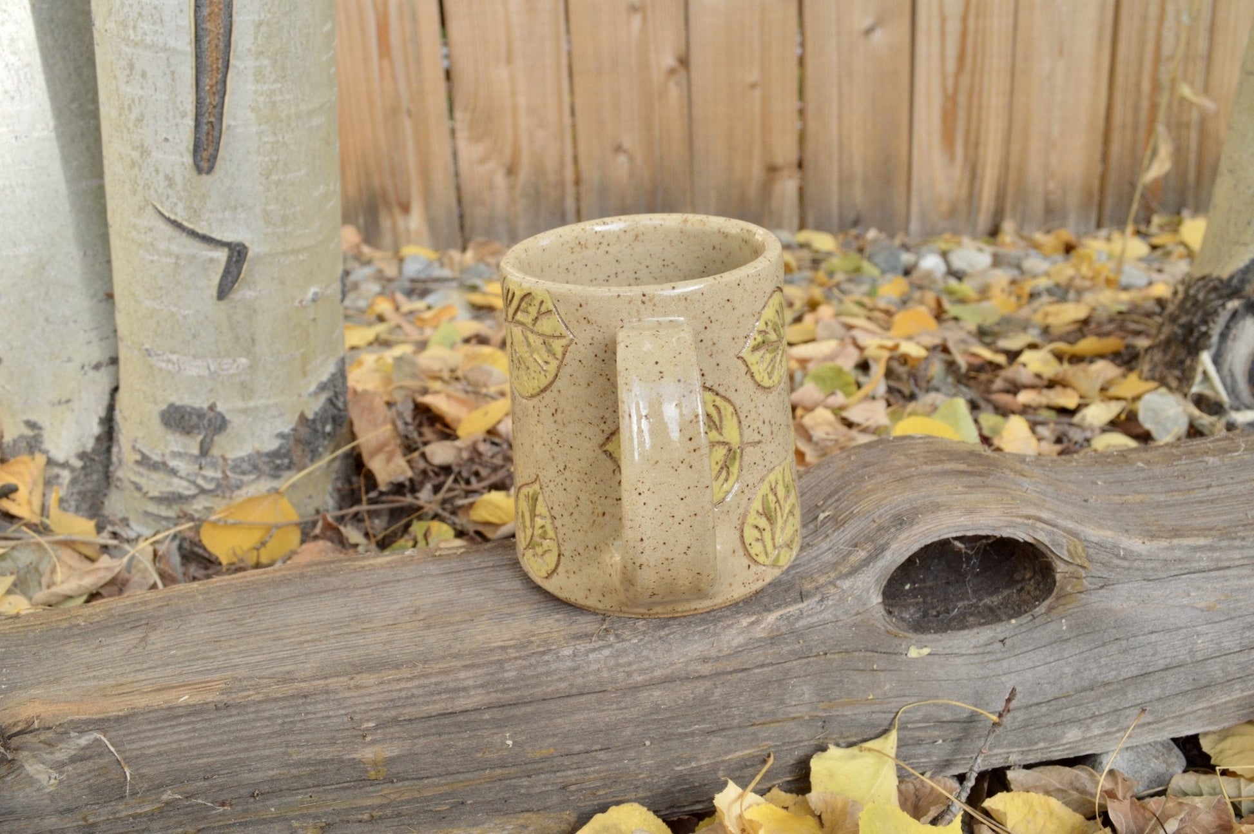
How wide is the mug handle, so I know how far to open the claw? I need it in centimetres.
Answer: 2.4
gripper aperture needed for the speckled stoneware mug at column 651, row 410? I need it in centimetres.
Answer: 8.0
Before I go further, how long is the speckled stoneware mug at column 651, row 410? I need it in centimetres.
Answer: 11.8
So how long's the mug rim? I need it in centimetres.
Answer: 8.6
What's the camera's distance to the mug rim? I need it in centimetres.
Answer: 55.6
